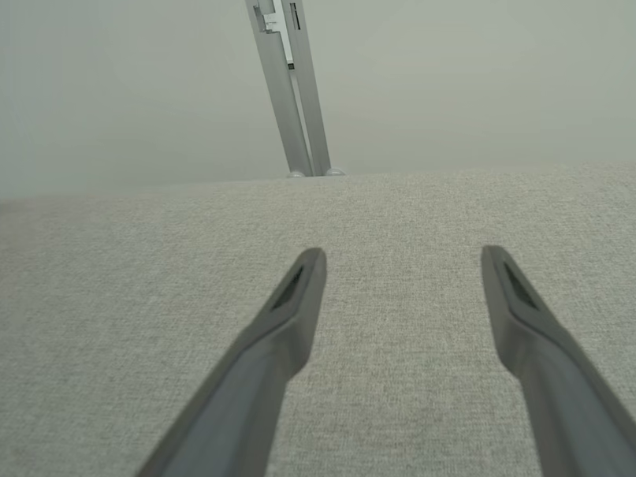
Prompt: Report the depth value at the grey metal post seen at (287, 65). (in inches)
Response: 24.0 inches

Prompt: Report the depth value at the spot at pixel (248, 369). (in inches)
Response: 2.9 inches

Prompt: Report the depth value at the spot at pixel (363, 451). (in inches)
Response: 5.9 inches

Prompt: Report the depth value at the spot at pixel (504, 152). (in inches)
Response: 23.5 inches

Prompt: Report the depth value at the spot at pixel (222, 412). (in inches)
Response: 2.6 inches

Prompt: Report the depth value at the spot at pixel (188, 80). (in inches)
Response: 25.7 inches

